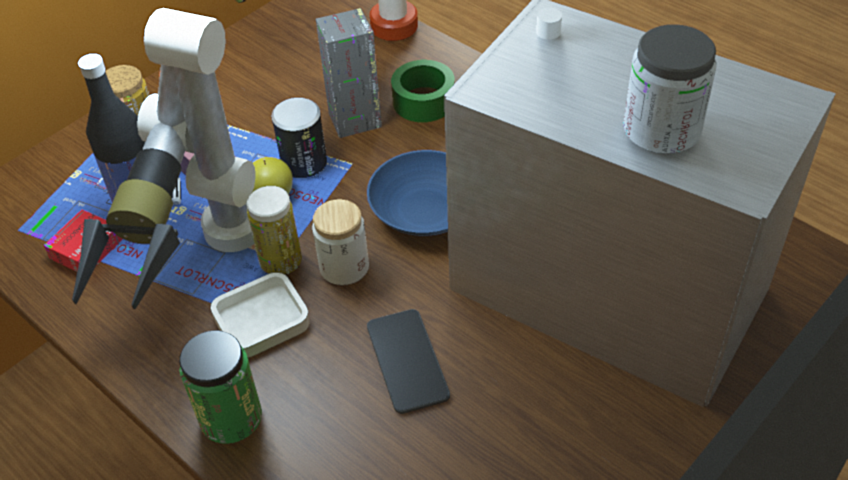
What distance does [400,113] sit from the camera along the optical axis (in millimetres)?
1704

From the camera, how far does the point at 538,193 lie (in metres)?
1.213

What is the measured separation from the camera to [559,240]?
125.0cm

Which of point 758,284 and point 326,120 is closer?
point 758,284

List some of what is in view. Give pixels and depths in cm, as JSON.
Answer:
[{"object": "tray", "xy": [261, 313], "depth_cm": 143.5}]

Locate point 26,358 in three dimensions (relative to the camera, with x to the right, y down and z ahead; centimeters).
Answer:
(-85.1, 25.4, 218.9)

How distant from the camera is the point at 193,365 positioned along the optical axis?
121.2 cm

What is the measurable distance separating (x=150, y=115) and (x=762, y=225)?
81.2cm

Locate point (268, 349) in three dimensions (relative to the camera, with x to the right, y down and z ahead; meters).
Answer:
(-0.213, 0.150, 1.398)

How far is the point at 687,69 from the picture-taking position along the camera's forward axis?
40.59 inches

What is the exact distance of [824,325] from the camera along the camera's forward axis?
32.15 inches

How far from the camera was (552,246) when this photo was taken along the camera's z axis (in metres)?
1.265

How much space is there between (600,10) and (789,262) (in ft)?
5.339

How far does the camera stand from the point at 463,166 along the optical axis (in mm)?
1257

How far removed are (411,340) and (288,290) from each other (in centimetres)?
19.4

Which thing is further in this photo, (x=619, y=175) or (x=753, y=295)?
(x=753, y=295)

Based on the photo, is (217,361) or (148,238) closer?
(217,361)

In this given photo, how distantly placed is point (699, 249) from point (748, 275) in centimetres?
5.9
